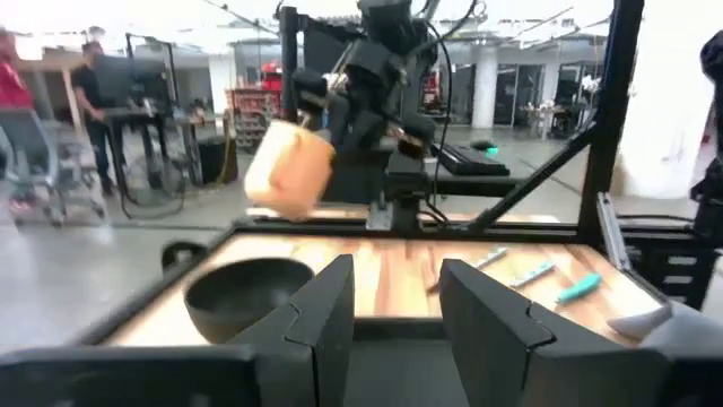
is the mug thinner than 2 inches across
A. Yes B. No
B.
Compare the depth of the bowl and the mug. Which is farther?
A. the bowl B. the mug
A.
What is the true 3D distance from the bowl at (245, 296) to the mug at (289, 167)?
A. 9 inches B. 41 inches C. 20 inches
A.
